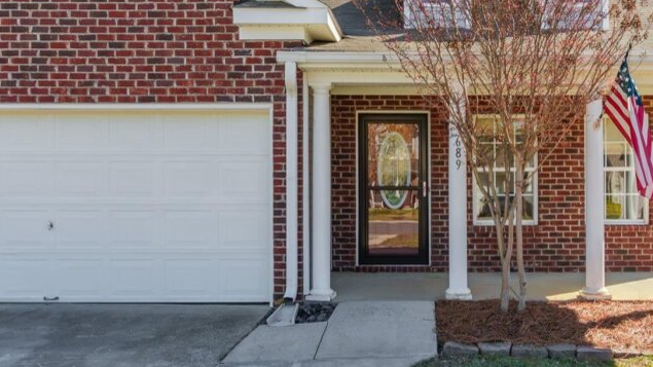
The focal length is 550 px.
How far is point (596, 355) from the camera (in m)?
4.51
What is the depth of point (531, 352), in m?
4.57
